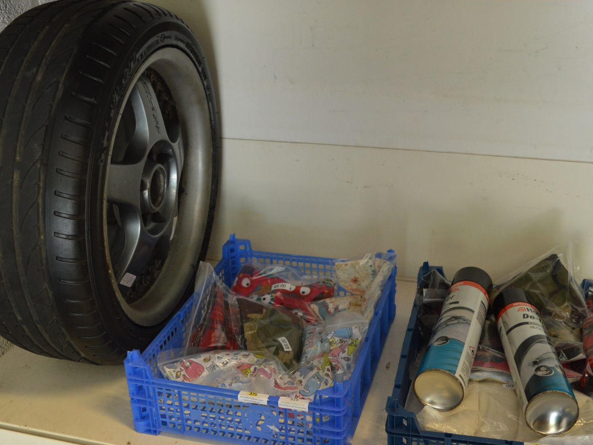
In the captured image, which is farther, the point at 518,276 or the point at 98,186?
the point at 518,276

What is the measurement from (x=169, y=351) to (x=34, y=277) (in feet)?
0.80

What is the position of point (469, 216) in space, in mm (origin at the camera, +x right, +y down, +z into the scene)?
(354, -12, 1300)

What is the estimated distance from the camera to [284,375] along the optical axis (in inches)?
38.4

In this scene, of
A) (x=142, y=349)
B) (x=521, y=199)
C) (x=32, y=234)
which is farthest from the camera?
(x=521, y=199)

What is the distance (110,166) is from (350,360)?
498 mm

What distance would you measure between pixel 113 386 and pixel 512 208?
0.82 metres

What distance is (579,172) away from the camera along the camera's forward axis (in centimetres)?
122

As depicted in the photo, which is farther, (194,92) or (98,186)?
(194,92)

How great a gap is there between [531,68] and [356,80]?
0.33 meters

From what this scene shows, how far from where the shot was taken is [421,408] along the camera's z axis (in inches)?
37.2

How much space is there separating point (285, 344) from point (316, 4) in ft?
2.14

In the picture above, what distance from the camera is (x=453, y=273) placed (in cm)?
135

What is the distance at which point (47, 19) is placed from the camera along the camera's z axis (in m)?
0.93

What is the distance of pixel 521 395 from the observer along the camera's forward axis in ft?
2.90

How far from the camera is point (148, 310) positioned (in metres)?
1.10

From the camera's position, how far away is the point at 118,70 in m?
0.92

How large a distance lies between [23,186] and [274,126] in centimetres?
61

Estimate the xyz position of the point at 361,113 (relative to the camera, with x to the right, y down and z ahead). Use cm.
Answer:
(13, -22, 129)

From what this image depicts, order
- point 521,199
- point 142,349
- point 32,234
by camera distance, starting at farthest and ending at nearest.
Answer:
point 521,199 → point 142,349 → point 32,234

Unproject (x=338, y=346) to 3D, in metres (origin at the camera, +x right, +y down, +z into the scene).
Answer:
(0.07, 0.20, 1.02)

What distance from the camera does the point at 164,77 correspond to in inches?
48.0
